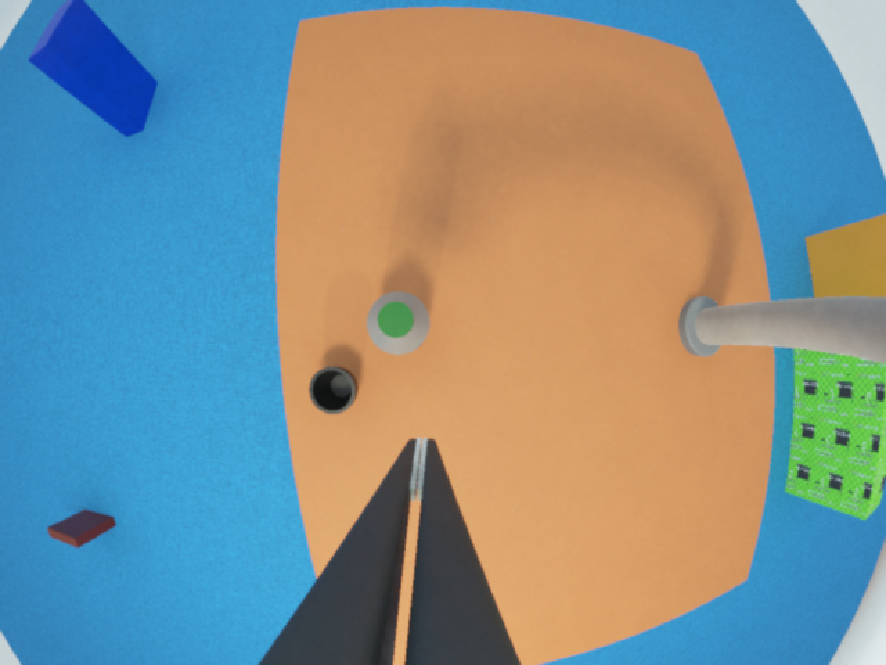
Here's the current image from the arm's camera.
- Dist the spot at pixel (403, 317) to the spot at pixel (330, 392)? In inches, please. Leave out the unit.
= 7.1
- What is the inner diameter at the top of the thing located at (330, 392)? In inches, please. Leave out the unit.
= 1.7
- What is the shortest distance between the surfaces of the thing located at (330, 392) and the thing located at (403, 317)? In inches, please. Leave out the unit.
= 1.8
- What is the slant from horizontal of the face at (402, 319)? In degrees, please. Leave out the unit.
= 0
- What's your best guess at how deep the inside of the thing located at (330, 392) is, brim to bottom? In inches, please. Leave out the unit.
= 2.1
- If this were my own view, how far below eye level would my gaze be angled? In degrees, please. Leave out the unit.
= 86
